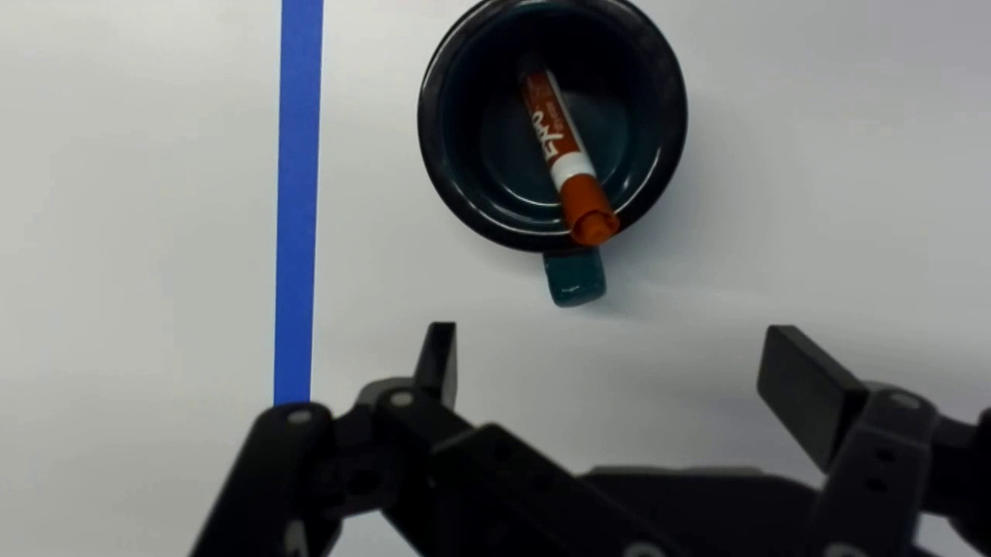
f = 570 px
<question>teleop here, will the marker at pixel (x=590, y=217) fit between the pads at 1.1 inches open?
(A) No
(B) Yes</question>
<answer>(B)</answer>
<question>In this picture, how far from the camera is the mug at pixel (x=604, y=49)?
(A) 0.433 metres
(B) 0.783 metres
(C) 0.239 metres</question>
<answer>(C)</answer>
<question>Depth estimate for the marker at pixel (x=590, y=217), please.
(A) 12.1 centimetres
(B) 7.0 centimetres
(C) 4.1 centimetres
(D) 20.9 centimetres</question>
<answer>(D)</answer>
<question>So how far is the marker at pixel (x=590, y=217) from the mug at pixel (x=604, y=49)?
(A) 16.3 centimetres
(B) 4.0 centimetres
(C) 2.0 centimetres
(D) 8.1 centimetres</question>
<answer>(D)</answer>
